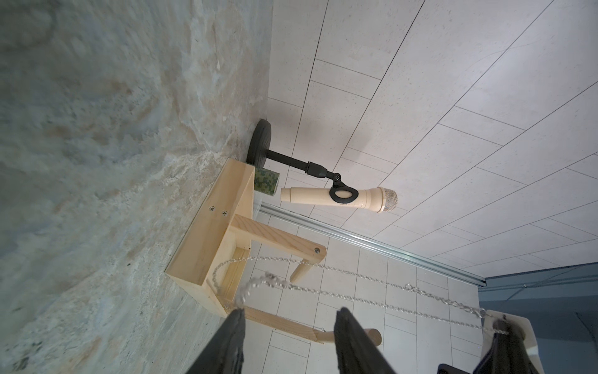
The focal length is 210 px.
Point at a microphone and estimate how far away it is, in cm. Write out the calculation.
Position in the image: (378, 200)
Edge pixels: (281, 199), (397, 199)
Span in the image = 397 - 281 = 116 px
True span ≈ 22.6 cm
Depth = focal length · true span / span in the image = 210 · 22.6 / 116 = 40.9 cm
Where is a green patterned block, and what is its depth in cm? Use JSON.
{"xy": [266, 177], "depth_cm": 34.0}
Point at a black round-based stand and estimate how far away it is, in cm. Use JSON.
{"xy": [262, 133], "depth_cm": 36.5}
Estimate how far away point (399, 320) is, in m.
0.767
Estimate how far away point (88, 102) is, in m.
0.087
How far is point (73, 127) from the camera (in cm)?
8.4
